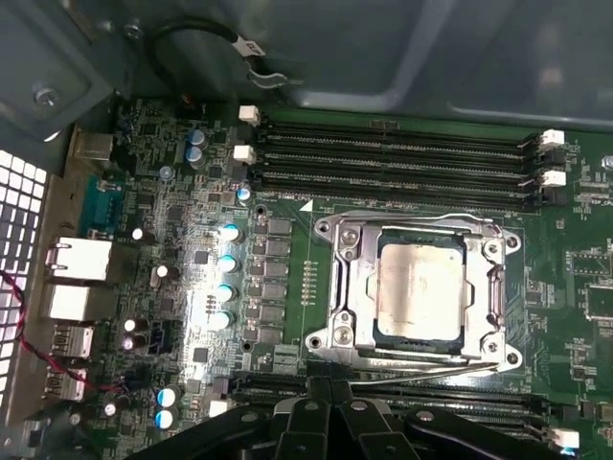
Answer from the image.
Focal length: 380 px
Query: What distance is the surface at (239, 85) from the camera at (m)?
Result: approximately 0.188 m
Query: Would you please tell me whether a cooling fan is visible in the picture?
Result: No, there isn't one visible.
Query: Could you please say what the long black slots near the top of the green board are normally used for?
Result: They are used to hold a computer's memory modules.
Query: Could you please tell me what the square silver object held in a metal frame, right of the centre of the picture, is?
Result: A CPU
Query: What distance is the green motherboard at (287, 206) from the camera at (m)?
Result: approximately 0.193 m
